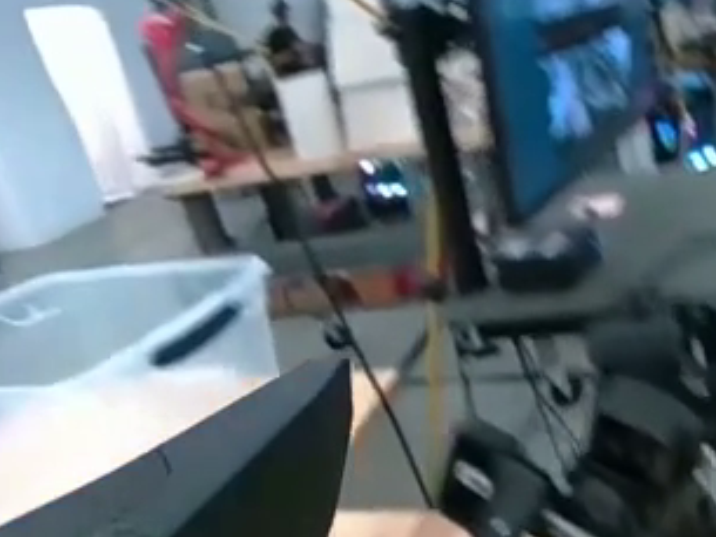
For pixel 609,212 versus pixel 534,12, the deeper object is pixel 609,212.
Between pixel 118,123 and pixel 278,113, the one that comes first in depth is pixel 278,113.
In the comparison between pixel 663,350 and pixel 165,280, the closer to the camera is pixel 663,350.
Along the camera's viewing axis, pixel 83,390 is 74.1 cm out.
A straight line from pixel 118,123 to pixel 165,280 would be 489.1 cm long.
